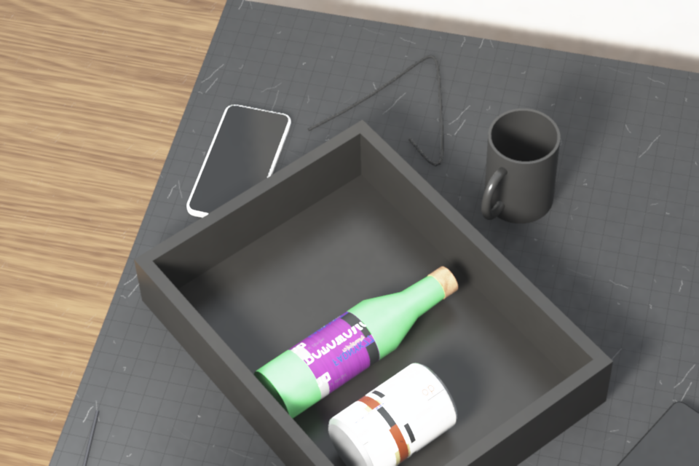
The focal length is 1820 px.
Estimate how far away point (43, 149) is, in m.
3.006
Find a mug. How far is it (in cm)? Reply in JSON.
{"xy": [518, 180], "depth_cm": 193.4}
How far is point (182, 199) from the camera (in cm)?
202.4
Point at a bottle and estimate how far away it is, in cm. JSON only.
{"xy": [350, 344], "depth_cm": 183.4}
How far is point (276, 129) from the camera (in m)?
2.071
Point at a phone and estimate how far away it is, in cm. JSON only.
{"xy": [238, 156], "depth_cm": 204.8}
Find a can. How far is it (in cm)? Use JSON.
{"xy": [394, 419], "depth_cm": 176.3}
